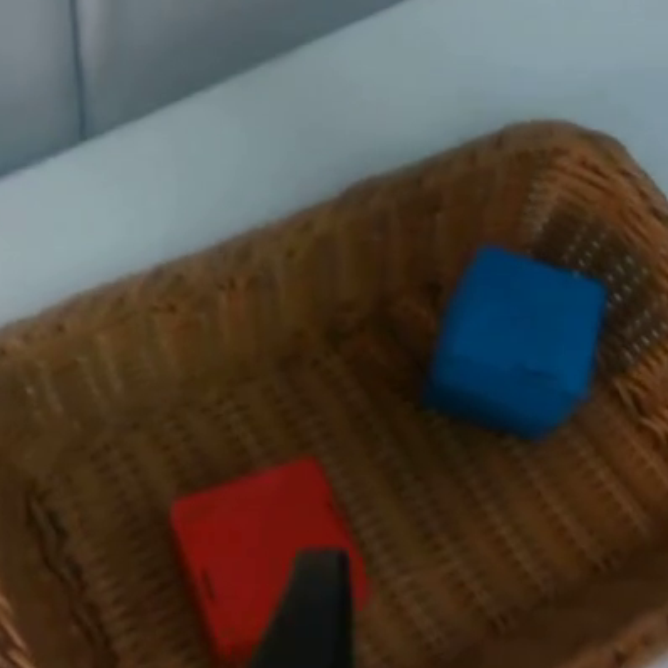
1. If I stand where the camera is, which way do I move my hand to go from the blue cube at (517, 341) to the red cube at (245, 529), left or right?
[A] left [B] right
[A]
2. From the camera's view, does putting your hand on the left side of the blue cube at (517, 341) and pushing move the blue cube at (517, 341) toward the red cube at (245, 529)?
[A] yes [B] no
[B]
